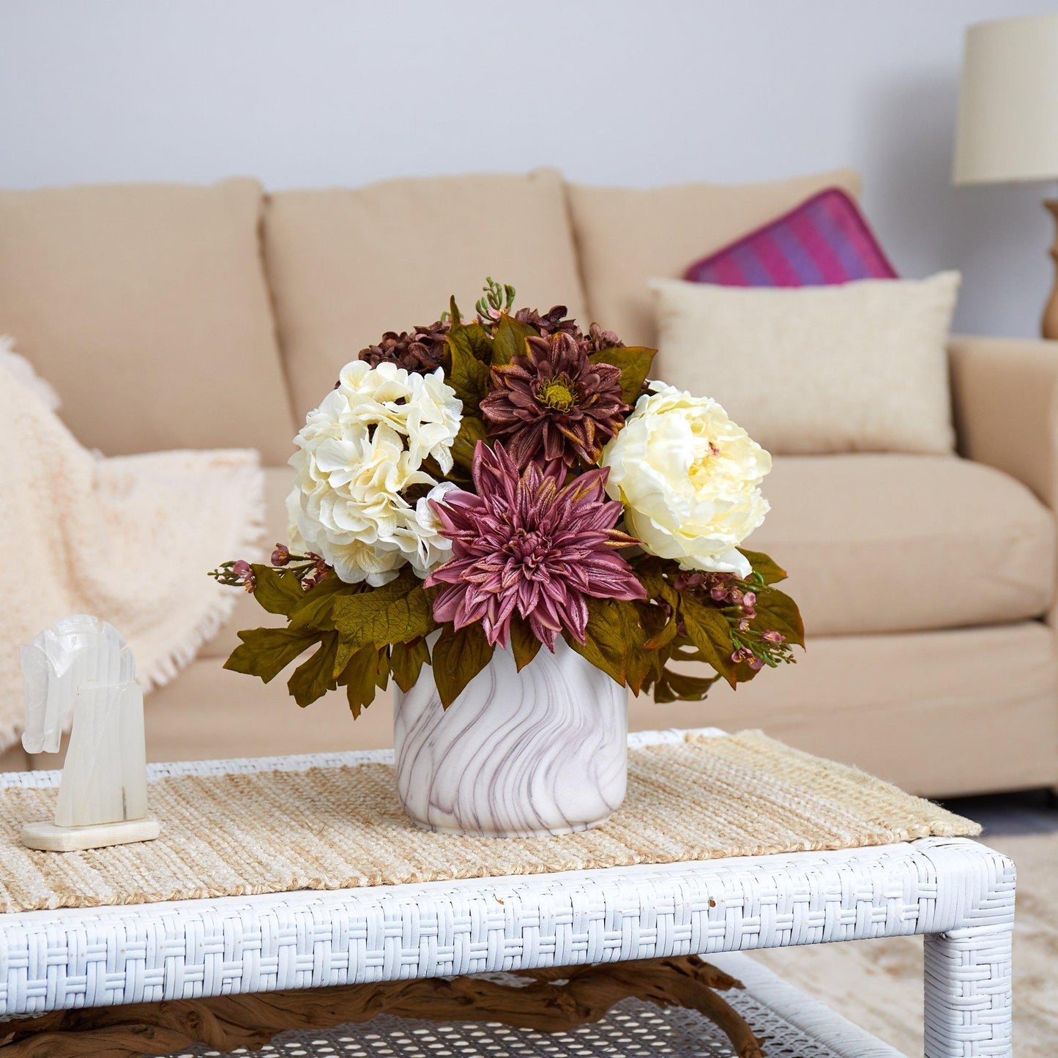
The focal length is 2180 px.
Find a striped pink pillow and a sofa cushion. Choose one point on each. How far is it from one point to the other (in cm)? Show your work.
Striped pink pillow: pixel (800, 249), depth ≈ 429.7 cm
Sofa cushion: pixel (408, 259), depth ≈ 412.2 cm
Difference across the image ≈ 76.5 cm
Depth difference = 429.7 - 412.2 = 17.5 cm
Distance = sqrt(difference across the image^2 + depth difference^2) = sqrt(76.5^2 + 17.5^2) = 78.5 cm
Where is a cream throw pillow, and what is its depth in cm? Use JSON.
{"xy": [816, 361], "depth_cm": 405.4}
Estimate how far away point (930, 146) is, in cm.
508.4
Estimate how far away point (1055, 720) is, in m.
3.72
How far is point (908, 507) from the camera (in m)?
3.64
